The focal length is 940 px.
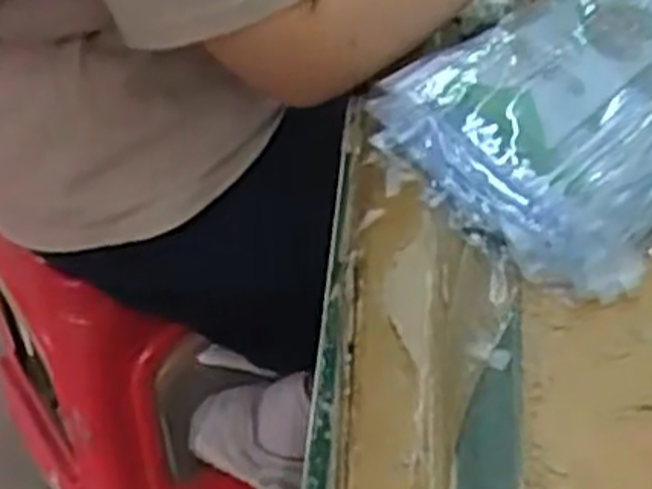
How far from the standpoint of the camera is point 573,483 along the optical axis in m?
0.40

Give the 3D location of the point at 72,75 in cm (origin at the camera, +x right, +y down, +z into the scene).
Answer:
(-17.6, -11.8, 69.8)

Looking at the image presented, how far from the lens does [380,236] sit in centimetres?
49.9

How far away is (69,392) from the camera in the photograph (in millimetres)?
920

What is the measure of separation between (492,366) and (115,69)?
0.37 m

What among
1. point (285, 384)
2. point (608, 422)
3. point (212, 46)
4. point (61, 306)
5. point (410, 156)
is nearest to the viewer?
point (608, 422)

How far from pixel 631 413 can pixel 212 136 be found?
14.50 inches

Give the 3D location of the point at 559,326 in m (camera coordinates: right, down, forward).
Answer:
(0.117, 0.041, 0.462)

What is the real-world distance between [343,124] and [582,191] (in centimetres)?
15.7

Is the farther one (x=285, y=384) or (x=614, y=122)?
(x=285, y=384)

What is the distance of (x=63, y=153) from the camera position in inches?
27.80

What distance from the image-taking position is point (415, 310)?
453 mm

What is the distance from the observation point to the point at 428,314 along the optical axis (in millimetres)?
451

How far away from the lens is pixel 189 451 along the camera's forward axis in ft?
3.43

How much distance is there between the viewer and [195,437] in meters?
1.03

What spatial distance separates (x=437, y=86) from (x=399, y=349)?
0.601 feet

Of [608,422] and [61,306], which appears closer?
[608,422]

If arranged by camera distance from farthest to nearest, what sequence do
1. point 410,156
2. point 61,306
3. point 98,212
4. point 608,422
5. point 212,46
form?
point 61,306, point 98,212, point 212,46, point 410,156, point 608,422

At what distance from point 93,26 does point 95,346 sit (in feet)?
1.10

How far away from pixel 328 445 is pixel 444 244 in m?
0.13

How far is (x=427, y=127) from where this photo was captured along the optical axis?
1.748ft

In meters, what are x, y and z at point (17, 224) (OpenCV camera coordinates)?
(-0.229, -0.013, 0.742)

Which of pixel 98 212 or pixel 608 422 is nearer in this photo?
pixel 608 422
